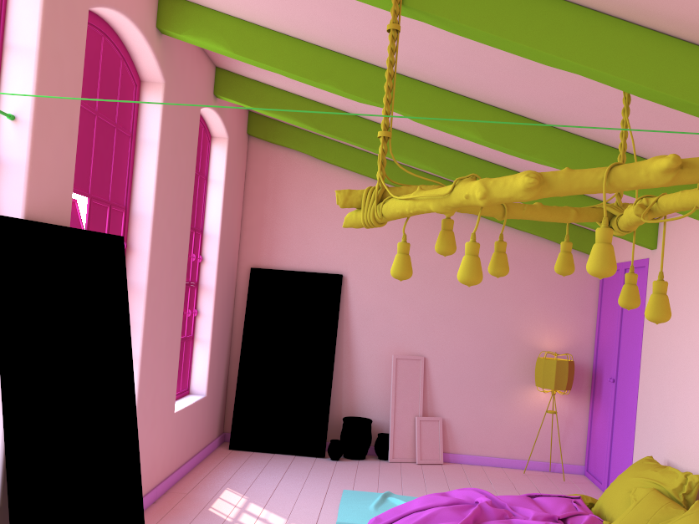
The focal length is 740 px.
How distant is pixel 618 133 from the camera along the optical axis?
5.13 m

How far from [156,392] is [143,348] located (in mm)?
609

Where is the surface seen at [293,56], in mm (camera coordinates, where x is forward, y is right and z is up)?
(5633, -416, 1540)

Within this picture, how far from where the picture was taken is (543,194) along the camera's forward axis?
2.66 m

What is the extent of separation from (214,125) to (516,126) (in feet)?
12.4

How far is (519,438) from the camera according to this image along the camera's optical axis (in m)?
9.02

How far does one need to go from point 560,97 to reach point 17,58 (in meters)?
3.24

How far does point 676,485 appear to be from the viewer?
218 inches

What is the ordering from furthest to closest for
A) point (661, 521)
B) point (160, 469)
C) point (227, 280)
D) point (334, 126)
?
point (227, 280), point (334, 126), point (160, 469), point (661, 521)

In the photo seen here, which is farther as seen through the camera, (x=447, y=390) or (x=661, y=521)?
(x=447, y=390)

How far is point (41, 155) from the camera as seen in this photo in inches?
159

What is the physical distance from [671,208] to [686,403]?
3.92m

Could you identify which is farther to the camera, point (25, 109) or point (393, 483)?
point (393, 483)

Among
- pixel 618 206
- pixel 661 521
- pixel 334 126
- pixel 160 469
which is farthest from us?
pixel 334 126

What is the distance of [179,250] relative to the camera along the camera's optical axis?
6.74 m

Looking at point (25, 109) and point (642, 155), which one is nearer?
point (25, 109)

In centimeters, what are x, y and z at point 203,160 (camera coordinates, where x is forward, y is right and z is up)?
(817, -159, 110)

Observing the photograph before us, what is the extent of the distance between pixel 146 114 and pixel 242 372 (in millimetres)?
3889

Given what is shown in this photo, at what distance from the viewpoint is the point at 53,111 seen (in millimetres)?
4154

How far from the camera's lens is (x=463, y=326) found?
29.9 ft

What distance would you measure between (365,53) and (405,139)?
80.7 inches

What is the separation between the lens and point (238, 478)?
24.5 feet

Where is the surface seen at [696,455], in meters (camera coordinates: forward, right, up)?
(5.84, 2.78, -1.55)
